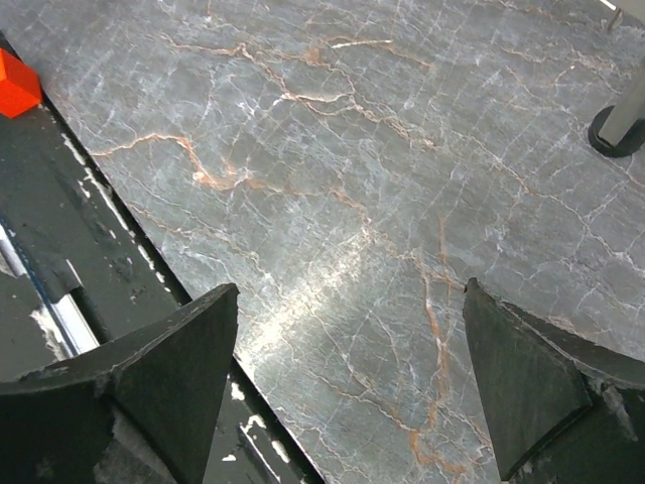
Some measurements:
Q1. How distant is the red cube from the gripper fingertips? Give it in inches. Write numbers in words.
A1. Ten inches

